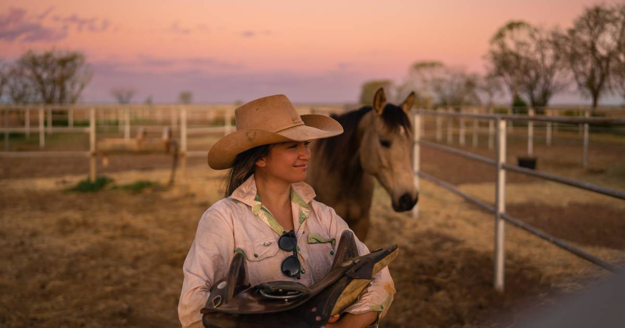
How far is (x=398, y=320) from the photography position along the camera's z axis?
3096 mm

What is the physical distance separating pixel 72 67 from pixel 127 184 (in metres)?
16.1

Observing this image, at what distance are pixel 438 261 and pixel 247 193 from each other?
3.14 metres

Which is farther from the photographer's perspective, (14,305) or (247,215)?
(14,305)

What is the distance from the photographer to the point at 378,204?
272 inches

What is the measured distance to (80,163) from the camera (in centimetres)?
1148

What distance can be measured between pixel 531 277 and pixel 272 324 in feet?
10.7

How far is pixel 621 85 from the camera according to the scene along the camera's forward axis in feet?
60.5

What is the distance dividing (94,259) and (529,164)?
7.67m

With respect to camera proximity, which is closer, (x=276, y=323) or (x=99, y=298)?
(x=276, y=323)

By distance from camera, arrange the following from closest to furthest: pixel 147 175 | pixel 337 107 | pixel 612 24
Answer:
pixel 337 107, pixel 147 175, pixel 612 24

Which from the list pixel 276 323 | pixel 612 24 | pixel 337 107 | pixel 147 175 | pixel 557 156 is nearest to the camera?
pixel 276 323

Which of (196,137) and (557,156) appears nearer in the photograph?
(557,156)

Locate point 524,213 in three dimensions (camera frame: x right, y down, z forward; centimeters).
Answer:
(283, 66, 611)

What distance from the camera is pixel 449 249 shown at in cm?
460

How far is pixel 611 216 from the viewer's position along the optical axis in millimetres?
5816

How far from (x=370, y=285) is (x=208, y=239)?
51cm

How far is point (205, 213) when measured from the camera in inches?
59.1

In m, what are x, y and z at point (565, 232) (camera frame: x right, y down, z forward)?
(2.83, 0.77, 5.12)

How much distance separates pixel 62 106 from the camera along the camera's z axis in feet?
32.2

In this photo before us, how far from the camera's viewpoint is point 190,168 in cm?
1105

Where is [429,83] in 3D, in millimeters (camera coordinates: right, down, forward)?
(8831, -6077, 34594)

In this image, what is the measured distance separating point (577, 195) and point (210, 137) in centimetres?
1478
